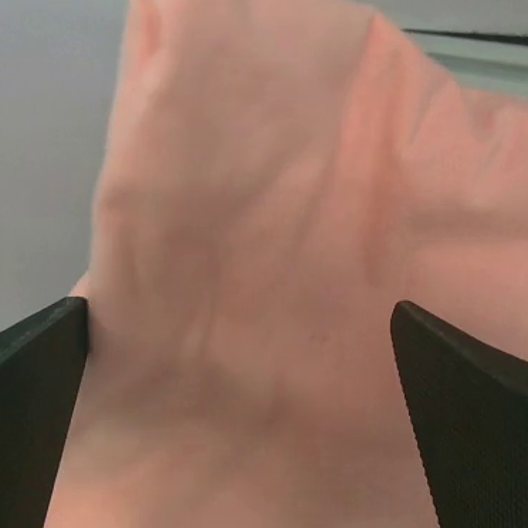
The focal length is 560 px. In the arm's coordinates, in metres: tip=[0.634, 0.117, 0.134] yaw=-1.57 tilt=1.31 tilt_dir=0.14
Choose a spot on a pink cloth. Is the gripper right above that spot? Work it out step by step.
Pink cloth: pixel (304, 176)
Going straight down, the gripper lands at: (293, 341)
Gap right in the image ≈ 0.012 m
Gap up in the image ≈ 0.050 m
Image right, in the arm's axes = (cos(yaw), sin(yaw)) = (cos(-1.57), sin(-1.57)) = (0.001, -1.000)
Image up, in the arm's axes = (-sin(yaw), cos(yaw)) = (1.000, 0.001)
Move = gap right · image right + gap up · image up = 0.012 · (0.001, -1.000) + 0.050 · (1.000, 0.001) = (0.050, -0.012) m
New position = tip + move = (0.634, 0.117) + (0.050, -0.012) = (0.684, 0.105) m
Length of the move = √(0.050² + (-0.012)²) = 0.051 m
Lined up (within 0.02 m)? 0.051 ≥ 0.02, so no
